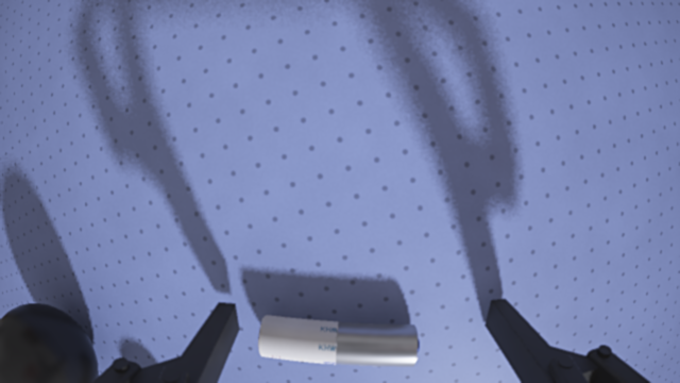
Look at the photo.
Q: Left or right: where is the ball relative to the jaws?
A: left
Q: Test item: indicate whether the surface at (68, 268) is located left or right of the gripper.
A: left
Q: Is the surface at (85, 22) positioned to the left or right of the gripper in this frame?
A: left
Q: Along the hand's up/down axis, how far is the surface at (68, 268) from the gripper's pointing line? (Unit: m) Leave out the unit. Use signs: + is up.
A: 0.003
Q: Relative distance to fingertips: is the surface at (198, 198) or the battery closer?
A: battery
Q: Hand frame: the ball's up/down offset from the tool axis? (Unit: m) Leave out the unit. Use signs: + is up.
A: -0.013
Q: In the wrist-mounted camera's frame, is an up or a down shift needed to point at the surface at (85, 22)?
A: up
